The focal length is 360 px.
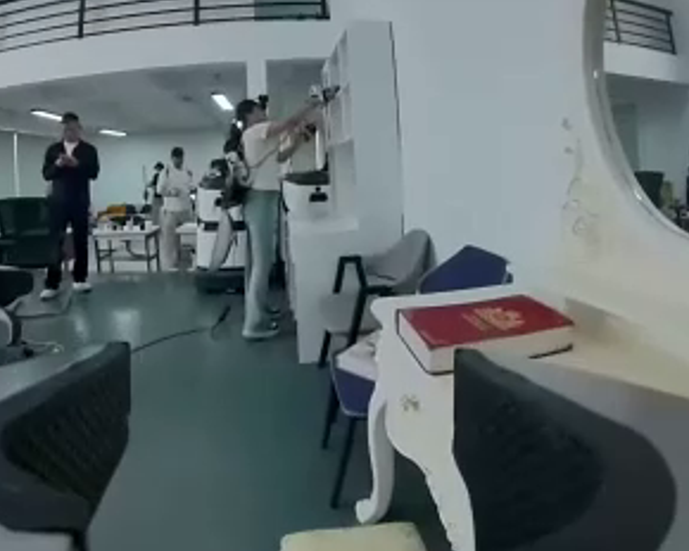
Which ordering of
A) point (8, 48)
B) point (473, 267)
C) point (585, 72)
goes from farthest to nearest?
point (8, 48) > point (473, 267) > point (585, 72)

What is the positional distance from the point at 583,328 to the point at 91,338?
2640 millimetres

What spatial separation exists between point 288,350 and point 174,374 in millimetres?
685

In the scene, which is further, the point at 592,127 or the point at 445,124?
the point at 445,124

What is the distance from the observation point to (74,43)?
116.26 inches

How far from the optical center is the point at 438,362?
55.8cm

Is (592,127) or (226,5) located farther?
(226,5)

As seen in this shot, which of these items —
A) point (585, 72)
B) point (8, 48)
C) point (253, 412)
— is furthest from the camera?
point (8, 48)

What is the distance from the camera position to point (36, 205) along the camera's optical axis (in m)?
2.348

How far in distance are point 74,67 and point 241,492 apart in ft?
15.030

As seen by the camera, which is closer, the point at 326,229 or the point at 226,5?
the point at 326,229

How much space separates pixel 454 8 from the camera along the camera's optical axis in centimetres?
100.9

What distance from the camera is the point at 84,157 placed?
8.868 feet

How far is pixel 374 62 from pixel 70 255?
3405 mm

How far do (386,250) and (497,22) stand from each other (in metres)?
1.244

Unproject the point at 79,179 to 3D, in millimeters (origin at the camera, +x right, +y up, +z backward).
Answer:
(-2482, 796, -2767)

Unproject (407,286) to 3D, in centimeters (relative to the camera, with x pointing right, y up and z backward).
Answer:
(25.4, -4.6, -151.1)

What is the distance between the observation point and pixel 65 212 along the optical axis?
2753 millimetres

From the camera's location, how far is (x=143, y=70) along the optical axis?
3.250 m

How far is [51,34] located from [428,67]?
15.621ft

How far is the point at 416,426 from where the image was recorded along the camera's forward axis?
0.625 metres

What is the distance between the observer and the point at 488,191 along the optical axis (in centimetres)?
106.7

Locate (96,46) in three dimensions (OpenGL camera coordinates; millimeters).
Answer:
(-2881, 2563, -3016)
